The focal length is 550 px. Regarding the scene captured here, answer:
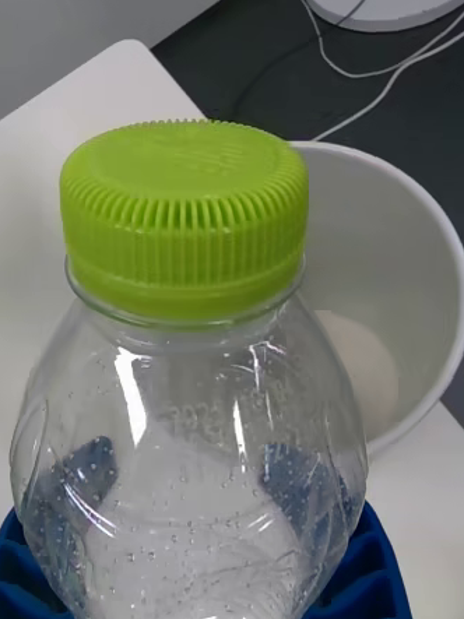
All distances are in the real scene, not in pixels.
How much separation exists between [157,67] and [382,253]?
49.9 centimetres

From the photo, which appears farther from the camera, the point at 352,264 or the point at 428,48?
the point at 428,48

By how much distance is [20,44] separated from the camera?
1535mm

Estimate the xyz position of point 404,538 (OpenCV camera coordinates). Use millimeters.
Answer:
(140, 186, 461)

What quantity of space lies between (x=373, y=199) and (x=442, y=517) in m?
0.27

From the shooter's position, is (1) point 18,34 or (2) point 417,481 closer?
(2) point 417,481

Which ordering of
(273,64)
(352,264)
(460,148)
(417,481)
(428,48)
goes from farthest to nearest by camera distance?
(273,64) > (428,48) > (460,148) > (417,481) > (352,264)

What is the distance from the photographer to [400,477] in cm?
48.0

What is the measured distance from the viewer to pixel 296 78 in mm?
1642

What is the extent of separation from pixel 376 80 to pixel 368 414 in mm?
1335

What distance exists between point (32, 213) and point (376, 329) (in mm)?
452

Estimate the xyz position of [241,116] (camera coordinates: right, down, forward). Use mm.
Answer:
(26, -578, 1633)

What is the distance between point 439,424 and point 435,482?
49 millimetres

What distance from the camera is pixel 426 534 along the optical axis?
1.507ft

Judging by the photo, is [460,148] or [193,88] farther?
[193,88]

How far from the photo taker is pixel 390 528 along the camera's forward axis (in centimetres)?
46.6

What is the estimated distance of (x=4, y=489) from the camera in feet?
1.82

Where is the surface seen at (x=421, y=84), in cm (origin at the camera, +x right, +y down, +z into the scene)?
(52.2, -62.4, 153.2)

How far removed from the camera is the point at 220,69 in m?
1.73

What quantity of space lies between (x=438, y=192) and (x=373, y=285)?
1064mm

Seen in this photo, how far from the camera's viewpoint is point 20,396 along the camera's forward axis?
0.59m

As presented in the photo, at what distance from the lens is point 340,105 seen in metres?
1.57

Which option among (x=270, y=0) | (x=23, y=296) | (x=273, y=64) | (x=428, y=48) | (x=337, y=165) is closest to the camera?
(x=337, y=165)
